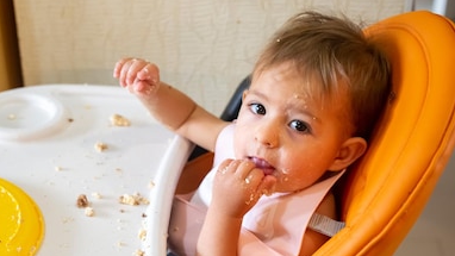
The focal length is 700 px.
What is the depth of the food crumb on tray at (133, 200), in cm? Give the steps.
Endpoints: (118, 201), (147, 199)
True size ≈ 3.3 cm
Size in pixels = √((147 - 118)² + (201 - 199)²) = 29 px
Depth = focal length × true size / size in pixels = 700 × 3.3 / 29 = 79.7 cm
